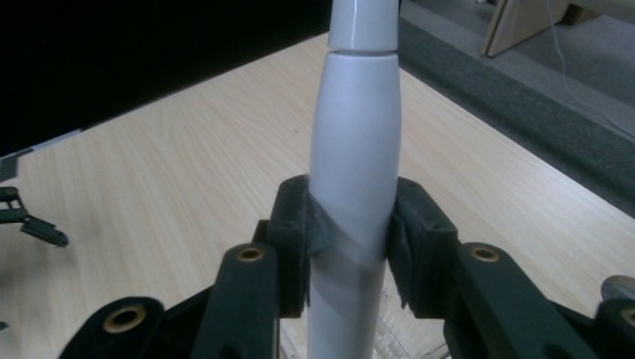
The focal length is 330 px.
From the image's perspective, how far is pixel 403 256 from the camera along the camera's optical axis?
3.22 inches

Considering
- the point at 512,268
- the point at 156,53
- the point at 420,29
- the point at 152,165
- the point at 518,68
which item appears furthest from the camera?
the point at 420,29

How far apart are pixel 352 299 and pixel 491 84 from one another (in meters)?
1.50

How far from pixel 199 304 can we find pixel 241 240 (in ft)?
0.92

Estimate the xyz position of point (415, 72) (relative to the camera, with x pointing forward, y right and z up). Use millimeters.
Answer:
(1661, 505, 547)

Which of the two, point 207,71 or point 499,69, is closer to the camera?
point 207,71

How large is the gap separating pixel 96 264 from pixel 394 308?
0.30 metres

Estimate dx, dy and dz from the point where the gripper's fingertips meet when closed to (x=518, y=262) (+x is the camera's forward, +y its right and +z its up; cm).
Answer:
(19.2, 18.2, -7.2)

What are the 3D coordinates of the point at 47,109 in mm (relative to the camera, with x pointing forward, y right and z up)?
(481, -402, 103)

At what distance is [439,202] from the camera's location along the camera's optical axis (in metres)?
0.35

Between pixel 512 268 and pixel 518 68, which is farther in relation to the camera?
pixel 518 68

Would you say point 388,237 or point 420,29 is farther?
point 420,29

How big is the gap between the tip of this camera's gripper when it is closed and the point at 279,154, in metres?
0.30

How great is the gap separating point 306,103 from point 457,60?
48.57 inches

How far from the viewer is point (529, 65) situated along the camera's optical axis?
4.369ft

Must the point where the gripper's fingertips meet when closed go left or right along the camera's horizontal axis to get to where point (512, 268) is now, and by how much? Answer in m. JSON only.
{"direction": "right", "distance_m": 0.030}

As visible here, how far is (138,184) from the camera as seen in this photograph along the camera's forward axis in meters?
0.40

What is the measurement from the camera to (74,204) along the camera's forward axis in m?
0.38

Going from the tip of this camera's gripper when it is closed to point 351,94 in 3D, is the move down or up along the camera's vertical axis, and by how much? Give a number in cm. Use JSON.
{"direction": "up", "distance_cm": 2.7}

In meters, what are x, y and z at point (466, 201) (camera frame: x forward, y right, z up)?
(0.349, 0.161, -0.024)

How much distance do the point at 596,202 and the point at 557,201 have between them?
38mm

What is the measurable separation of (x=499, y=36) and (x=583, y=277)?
1.34 meters

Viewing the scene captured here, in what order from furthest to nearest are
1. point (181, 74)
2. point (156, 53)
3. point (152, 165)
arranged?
point (181, 74)
point (156, 53)
point (152, 165)

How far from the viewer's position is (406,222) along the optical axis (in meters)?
0.08

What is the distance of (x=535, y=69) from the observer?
1.31 meters

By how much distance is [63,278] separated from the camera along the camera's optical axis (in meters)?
0.33

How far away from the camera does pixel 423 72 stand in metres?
1.62
